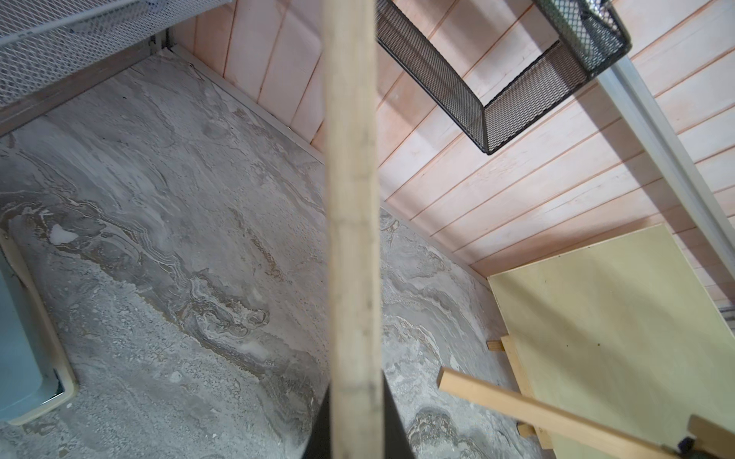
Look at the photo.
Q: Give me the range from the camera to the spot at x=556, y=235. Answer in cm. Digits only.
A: 54.4
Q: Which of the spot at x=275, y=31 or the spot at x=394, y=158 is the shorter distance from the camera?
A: spot at x=275, y=31
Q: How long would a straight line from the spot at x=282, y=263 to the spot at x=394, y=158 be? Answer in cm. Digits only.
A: 27.4
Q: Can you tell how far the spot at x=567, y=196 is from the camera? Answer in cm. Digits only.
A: 47.3
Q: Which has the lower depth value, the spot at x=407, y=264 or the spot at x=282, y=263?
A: spot at x=282, y=263
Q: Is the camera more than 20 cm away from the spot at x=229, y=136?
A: Yes.
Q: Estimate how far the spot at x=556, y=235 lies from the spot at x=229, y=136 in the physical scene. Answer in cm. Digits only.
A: 65.6
